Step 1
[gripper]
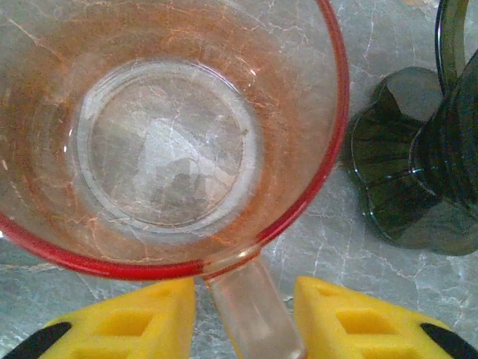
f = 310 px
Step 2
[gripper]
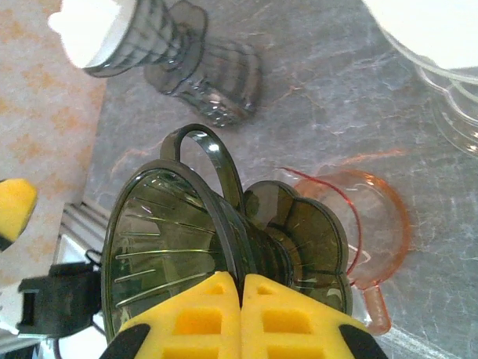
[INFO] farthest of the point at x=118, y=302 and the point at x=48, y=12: The point at x=48, y=12.
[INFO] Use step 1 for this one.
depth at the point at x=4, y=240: 5 inches.
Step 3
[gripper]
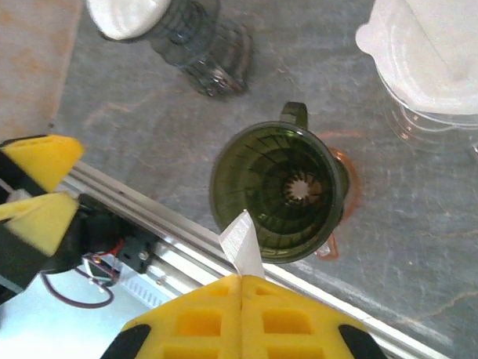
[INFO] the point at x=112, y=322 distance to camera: 21 inches.
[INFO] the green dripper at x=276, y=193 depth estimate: 12 inches.
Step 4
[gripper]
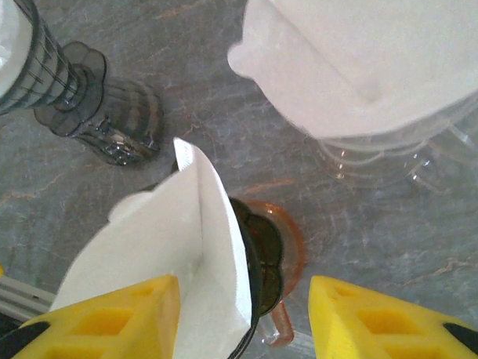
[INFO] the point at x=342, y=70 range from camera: 7 inches.
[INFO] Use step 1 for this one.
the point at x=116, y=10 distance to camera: 5 inches.
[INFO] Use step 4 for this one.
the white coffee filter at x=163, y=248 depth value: 6 inches.
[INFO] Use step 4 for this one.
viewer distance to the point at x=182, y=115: 15 inches.
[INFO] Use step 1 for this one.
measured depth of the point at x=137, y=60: 5 inches.
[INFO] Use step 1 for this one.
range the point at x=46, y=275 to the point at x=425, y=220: 7 inches.
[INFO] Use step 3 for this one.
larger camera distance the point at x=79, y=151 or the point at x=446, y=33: The point at x=79, y=151.
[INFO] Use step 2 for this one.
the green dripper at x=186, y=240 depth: 6 inches.
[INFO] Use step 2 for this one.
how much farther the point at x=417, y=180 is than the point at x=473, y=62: 7 inches.
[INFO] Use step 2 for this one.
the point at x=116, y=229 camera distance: 6 inches.
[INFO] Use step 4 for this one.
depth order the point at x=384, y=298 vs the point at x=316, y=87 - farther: The point at x=316, y=87.
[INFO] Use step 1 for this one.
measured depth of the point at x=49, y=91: 5 inches.
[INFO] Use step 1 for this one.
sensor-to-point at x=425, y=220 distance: 6 inches.
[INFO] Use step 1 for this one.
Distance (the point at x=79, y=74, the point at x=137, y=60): 1 inch.
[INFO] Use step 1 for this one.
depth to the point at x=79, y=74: 5 inches.
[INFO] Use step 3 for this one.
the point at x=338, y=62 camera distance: 14 inches.
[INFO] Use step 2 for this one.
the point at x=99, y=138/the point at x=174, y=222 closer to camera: The point at x=174, y=222.
